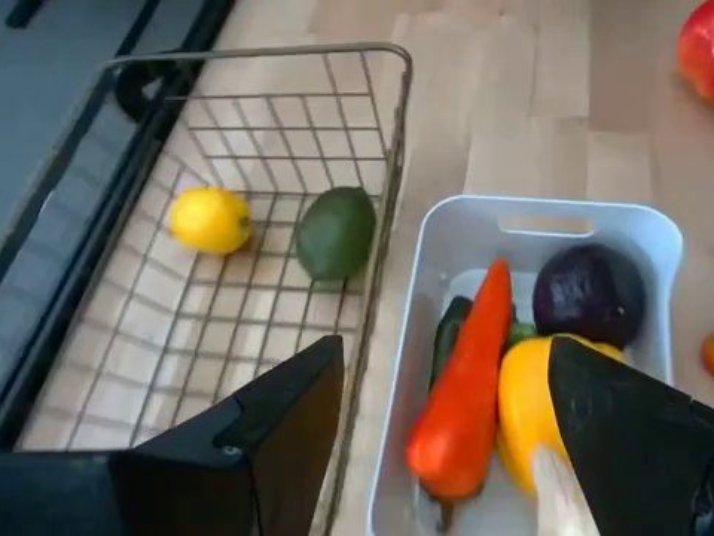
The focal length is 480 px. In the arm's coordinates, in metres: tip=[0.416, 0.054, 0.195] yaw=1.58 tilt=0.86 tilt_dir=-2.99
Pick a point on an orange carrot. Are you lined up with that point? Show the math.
Orange carrot: at (470, 378)
Spot straight below the gripper: (478, 449)
Error right in the picture ≈ -0.002 m
Error up in the picture ≈ 0.035 m
Picture right, in the arm's axes = (cos(yaw), sin(yaw)) = (cos(1.58), sin(1.58)) = (-0.009, 1.000)
Picture up, in the arm's axes = (-sin(yaw), cos(yaw)) = (-1.000, -0.009)
Move = error right · picture right + error up · picture up = -0.002 · (-0.009, 1.000) + 0.035 · (-1.000, -0.009) = (-0.035, -0.002) m
Goal = tip + move = (0.416, 0.054) + (-0.035, -0.002) = (0.381, 0.052) m
Length of the move = √((-0.035)² + (-0.002)²) = 0.035 m
Lined up (within 0.02 m)? 0.035 ≥ 0.02, so no
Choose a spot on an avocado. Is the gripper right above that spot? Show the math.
Avocado: at (335, 231)
Spot straight below the gripper: (478, 449)
Error right in the picture ≈ -0.085 m
Error up in the picture ≈ 0.143 m
Picture right, in the arm's axes = (cos(yaw), sin(yaw)) = (cos(1.58), sin(1.58)) = (-0.009, 1.000)
Picture up, in the arm's axes = (-sin(yaw), cos(yaw)) = (-1.000, -0.009)
Move = error right · picture right + error up · picture up = -0.085 · (-0.009, 1.000) + 0.143 · (-1.000, -0.009) = (-0.142, -0.086) m
Goal = tip + move = (0.416, 0.054) + (-0.142, -0.086) = (0.274, -0.032) m
Length of the move = √((-0.142)² + (-0.086)²) = 0.166 m
Lined up (within 0.02 m)? 0.166 ≥ 0.02, so no
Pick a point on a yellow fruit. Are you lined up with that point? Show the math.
Yellow fruit: at (531, 410)
Spot straight below the gripper: (478, 449)
Error right in the picture ≈ 0.026 m
Error up in the picture ≈ 0.018 m
Picture right, in the arm's axes = (cos(yaw), sin(yaw)) = (cos(1.58), sin(1.58)) = (-0.009, 1.000)
Picture up, in the arm's axes = (-sin(yaw), cos(yaw)) = (-1.000, -0.009)
Move = error right · picture right + error up · picture up = 0.026 · (-0.009, 1.000) + 0.018 · (-1.000, -0.009) = (-0.018, 0.026) m
Goal = tip + move = (0.416, 0.054) + (-0.018, 0.026) = (0.398, 0.080) m
Length of the move = √((-0.018)² + 0.026²) = 0.032 m
Lined up (within 0.02 m)? 0.032 ≥ 0.02, so no
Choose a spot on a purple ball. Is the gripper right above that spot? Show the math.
Purple ball: at (591, 291)
Spot straight below the gripper: (478, 449)
Error right in the picture ≈ 0.067 m
Error up in the picture ≈ 0.082 m
Picture right, in the arm's axes = (cos(yaw), sin(yaw)) = (cos(1.58), sin(1.58)) = (-0.009, 1.000)
Picture up, in the arm's axes = (-sin(yaw), cos(yaw)) = (-1.000, -0.009)
Move = error right · picture right + error up · picture up = 0.067 · (-0.009, 1.000) + 0.082 · (-1.000, -0.009) = (-0.083, 0.066) m
Goal = tip + move = (0.416, 0.054) + (-0.083, 0.066) = (0.333, 0.120) m
Length of the move = √((-0.083)² + 0.066²) = 0.106 m
Lined up (within 0.02 m)? 0.106 ≥ 0.02, so no
